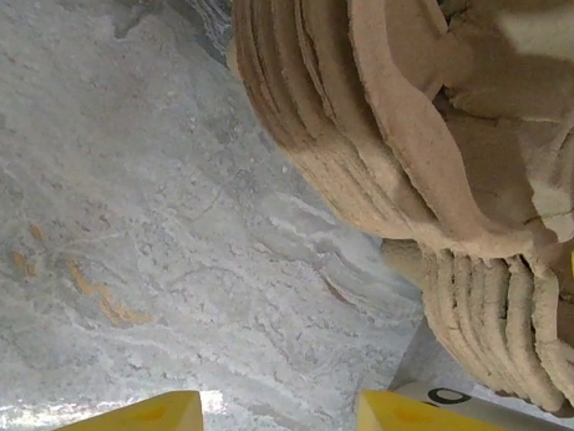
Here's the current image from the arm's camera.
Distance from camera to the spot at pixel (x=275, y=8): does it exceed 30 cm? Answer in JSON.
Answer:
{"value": false}
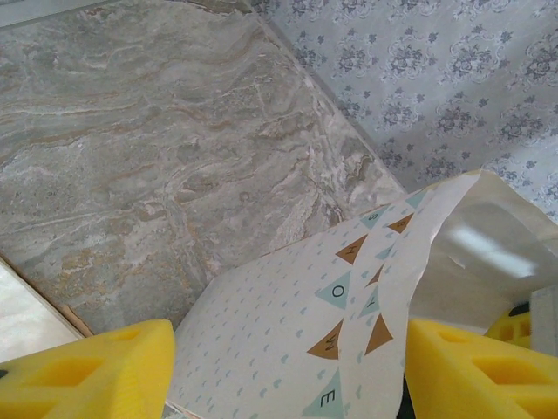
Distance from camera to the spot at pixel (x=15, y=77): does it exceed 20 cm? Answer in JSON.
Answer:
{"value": true}
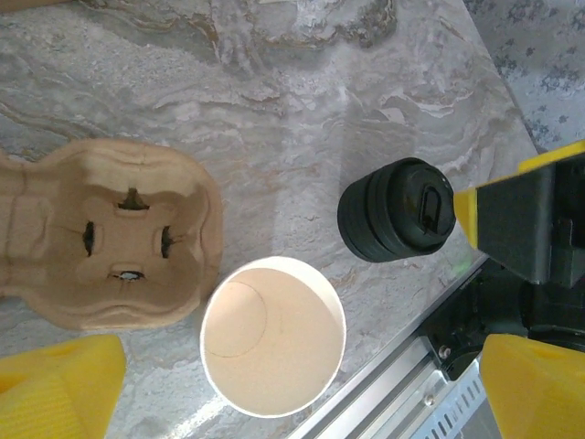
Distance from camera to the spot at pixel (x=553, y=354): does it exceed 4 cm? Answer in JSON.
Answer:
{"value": true}
